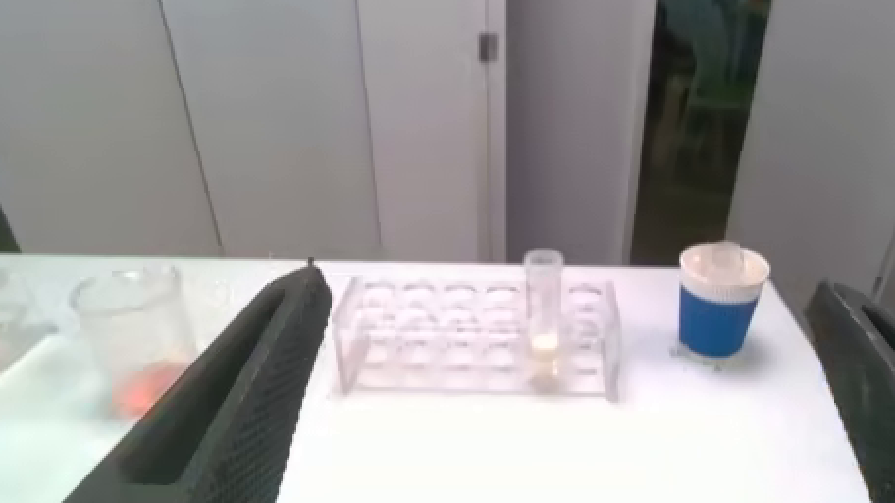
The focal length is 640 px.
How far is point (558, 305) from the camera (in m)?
0.521
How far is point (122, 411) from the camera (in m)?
0.523
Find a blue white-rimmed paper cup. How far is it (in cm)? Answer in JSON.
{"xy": [723, 279], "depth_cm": 54.2}
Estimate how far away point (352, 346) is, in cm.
54.5
